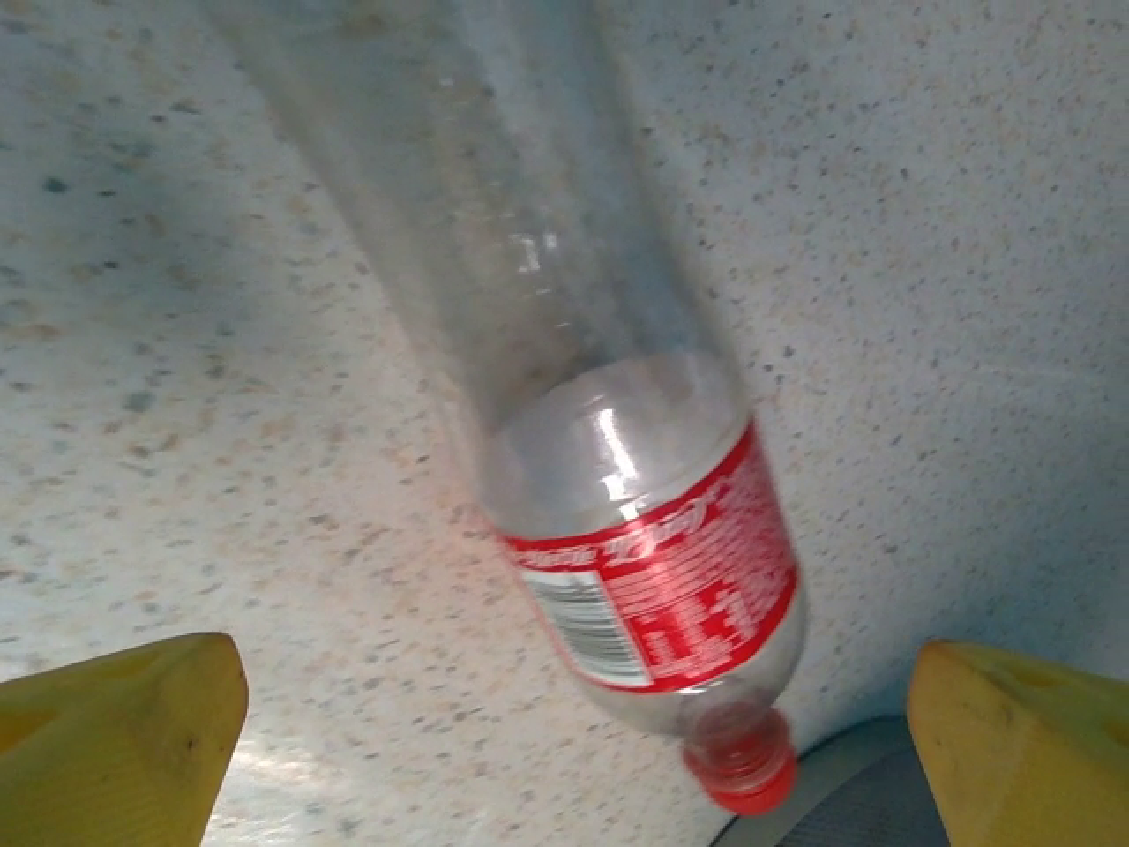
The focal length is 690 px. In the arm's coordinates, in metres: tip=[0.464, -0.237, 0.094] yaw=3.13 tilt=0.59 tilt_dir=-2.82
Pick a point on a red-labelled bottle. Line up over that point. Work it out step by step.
Red-labelled bottle: at (644, 574)
Where the gripper would land: (390, 489)
Error right in the image ≈ 0.027 m
Error up in the image ≈ -0.002 m
Image right, in the arm's axes = (cos(yaw), sin(yaw)) = (cos(3.13), sin(3.13)) = (-1.000, 0.012)
Image up, in the arm's axes = (-sin(yaw), cos(yaw)) = (-0.012, -1.000)
Move = error right × image right + error up × image up = 0.027 × (-1.000, 0.012) + (-0.002) × (-0.012, -1.000) = (-0.027, 0.002) m
Goal = tip + move = (0.464, -0.237) + (-0.027, 0.002) = (0.437, -0.235) m
Length of the move = √((-0.027)² + 0.002²) = 0.027 m
Lined up before moving (within 0.02 m)? 0.027 ≥ 0.02, so no
